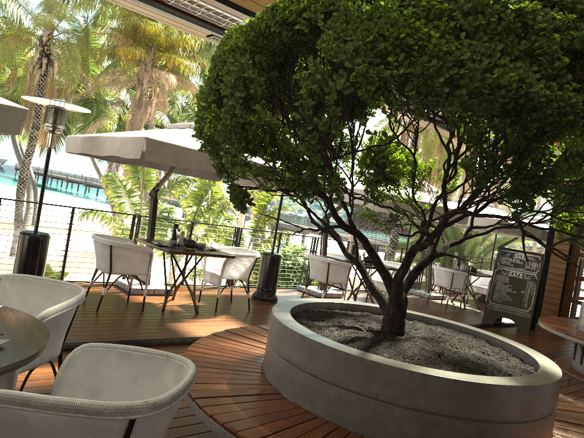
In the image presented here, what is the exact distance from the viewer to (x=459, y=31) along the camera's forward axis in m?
2.09

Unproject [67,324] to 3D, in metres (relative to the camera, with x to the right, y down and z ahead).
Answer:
(-1.25, 0.64, 2.82)

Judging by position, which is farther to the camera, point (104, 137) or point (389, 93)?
point (104, 137)

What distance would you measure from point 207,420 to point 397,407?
818mm

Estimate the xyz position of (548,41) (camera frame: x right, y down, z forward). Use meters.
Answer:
(0.81, -0.53, 1.59)

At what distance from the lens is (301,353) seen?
246 centimetres

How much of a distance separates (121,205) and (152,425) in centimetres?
1203

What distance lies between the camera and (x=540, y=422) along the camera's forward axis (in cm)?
234

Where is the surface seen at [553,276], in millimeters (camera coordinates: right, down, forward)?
(5089, 1303, 9842)

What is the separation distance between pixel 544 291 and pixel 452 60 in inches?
381

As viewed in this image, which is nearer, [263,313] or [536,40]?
[536,40]

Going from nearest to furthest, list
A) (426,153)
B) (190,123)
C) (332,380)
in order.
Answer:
(332,380)
(190,123)
(426,153)

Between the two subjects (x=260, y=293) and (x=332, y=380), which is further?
(x=260, y=293)

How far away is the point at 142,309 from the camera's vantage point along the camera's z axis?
576 centimetres

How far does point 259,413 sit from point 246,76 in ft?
4.78

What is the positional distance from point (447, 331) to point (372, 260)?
0.88m

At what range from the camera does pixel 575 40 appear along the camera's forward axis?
1.66 metres

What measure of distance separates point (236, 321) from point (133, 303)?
1258mm

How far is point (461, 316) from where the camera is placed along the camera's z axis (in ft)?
30.5

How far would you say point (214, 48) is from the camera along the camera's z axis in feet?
54.6

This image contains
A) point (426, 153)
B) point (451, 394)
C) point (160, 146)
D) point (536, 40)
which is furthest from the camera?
point (426, 153)

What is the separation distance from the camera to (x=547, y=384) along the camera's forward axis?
234cm

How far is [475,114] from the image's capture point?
1.60 metres
